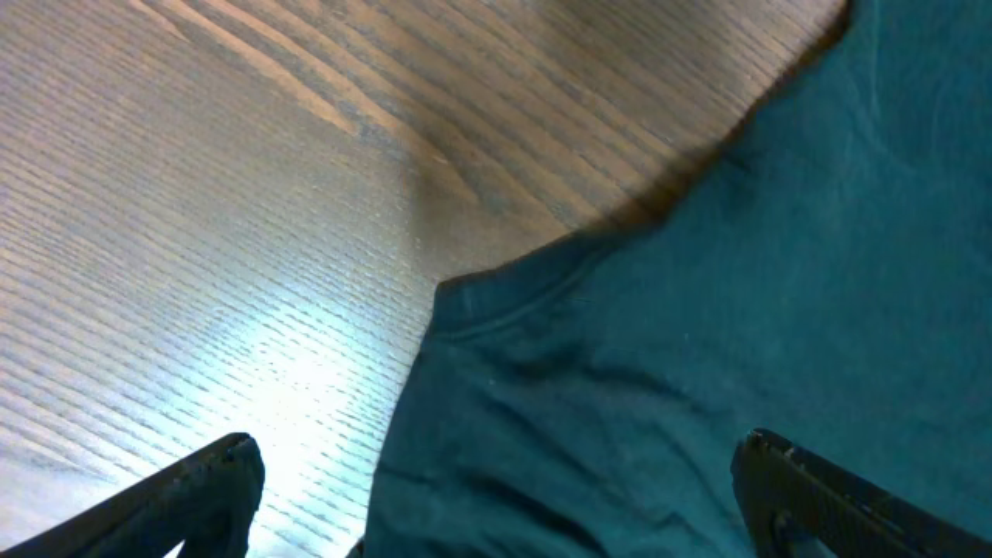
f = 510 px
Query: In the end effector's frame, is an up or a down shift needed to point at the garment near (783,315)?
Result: down
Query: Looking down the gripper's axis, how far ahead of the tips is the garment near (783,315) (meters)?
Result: 0.150
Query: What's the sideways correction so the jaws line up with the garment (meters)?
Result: 0.145 right
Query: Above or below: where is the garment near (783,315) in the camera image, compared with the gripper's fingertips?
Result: above
